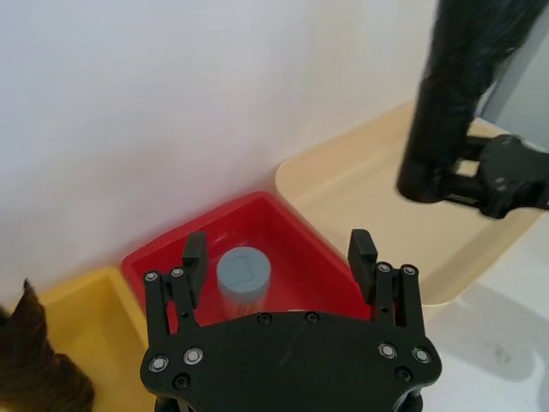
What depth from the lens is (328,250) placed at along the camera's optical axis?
0.353 metres

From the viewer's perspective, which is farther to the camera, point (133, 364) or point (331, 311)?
point (331, 311)

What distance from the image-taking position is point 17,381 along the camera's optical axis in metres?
0.210

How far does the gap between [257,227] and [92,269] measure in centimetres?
19.1

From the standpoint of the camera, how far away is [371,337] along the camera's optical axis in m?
0.104

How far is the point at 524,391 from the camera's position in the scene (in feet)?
1.084

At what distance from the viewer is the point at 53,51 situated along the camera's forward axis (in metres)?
0.220

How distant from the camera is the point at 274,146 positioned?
0.411m

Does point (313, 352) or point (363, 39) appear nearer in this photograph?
point (313, 352)

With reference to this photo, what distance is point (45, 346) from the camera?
0.741ft

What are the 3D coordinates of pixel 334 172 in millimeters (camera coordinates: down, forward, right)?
(-58, 522, 92)

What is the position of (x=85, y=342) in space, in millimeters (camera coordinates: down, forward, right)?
(136, 343, -194)

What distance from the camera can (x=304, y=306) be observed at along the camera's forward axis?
0.380 meters

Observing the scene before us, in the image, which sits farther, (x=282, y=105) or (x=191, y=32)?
(x=282, y=105)

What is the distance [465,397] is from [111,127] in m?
0.407

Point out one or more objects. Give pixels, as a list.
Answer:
- roll (455, 94)

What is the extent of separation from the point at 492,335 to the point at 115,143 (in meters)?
0.430

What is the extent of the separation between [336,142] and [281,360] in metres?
0.419
